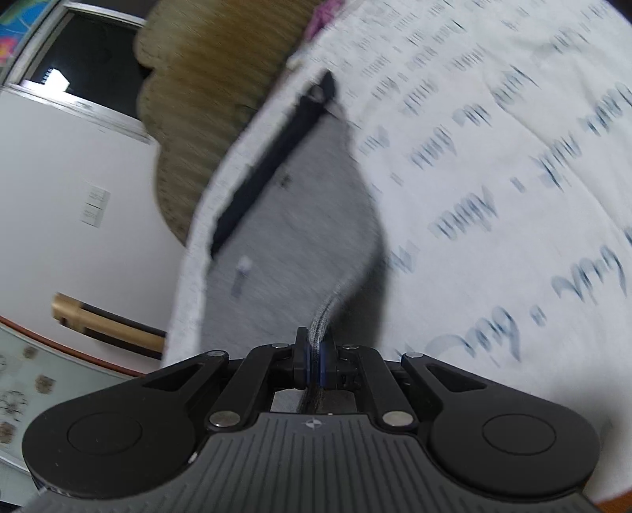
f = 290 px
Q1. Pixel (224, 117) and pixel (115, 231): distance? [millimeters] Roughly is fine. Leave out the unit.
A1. 728

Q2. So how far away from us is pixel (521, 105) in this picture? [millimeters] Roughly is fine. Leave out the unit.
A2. 139

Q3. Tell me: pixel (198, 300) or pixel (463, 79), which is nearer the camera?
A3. pixel (463, 79)

